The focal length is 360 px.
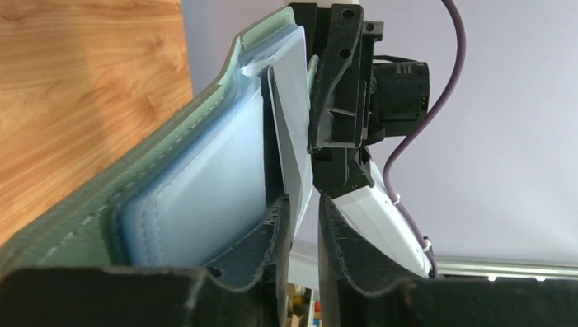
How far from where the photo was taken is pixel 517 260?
2.653 feet

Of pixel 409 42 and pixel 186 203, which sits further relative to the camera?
pixel 409 42

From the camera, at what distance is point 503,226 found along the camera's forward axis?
2.549ft

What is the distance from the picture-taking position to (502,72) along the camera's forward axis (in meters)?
0.644

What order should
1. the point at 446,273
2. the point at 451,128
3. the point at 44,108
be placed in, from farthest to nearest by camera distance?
the point at 446,273, the point at 451,128, the point at 44,108

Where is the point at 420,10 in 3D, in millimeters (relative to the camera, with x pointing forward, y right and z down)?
(621, 237, -275)

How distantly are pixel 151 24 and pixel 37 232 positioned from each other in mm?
539

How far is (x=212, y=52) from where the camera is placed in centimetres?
69.9

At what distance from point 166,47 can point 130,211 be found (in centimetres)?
56.5

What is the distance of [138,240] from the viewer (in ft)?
0.278

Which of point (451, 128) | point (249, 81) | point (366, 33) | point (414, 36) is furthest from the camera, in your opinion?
point (451, 128)

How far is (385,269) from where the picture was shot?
7.5 centimetres

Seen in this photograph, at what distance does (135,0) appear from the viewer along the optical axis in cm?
49.8

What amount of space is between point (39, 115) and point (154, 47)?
0.792ft

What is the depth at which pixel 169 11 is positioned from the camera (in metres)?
0.594

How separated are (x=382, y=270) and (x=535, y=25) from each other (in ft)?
2.389

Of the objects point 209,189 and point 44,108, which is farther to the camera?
point 44,108

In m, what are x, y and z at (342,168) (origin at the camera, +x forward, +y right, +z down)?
(0.358, 0.054, 0.005)

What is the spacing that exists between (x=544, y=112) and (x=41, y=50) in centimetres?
79.9

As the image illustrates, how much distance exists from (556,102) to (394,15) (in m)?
0.360

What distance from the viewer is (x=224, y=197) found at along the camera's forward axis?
12.0cm

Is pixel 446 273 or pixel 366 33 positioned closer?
pixel 366 33

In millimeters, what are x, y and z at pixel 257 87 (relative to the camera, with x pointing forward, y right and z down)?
(135, -12, -29)
